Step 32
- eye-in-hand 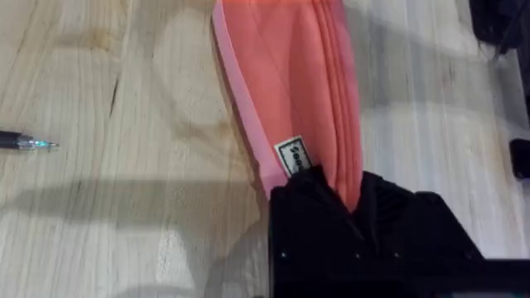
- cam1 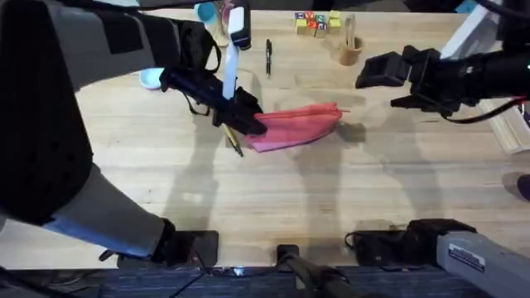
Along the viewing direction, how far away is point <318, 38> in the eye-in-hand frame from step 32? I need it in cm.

18.1

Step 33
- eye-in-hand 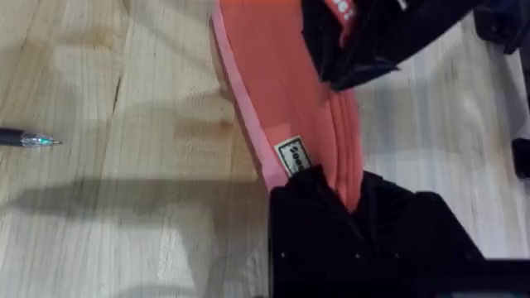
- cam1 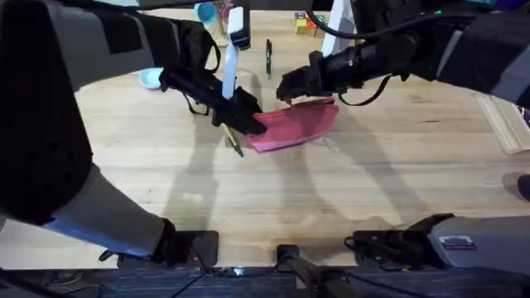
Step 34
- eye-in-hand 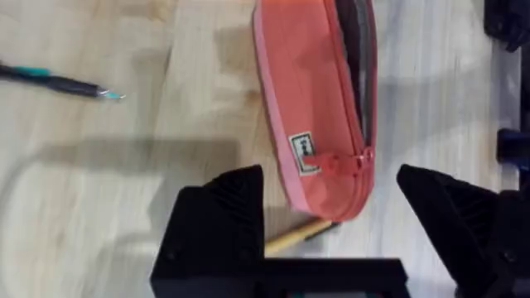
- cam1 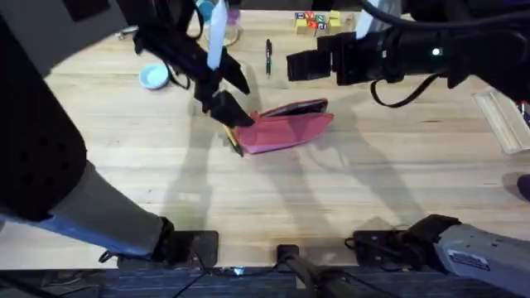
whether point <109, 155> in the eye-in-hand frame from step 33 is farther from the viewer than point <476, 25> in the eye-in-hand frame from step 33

No.

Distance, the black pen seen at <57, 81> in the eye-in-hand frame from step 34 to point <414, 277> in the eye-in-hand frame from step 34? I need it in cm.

39.4

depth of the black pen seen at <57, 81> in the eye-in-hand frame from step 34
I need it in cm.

24.0

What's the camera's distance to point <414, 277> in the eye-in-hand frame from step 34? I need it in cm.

33.2

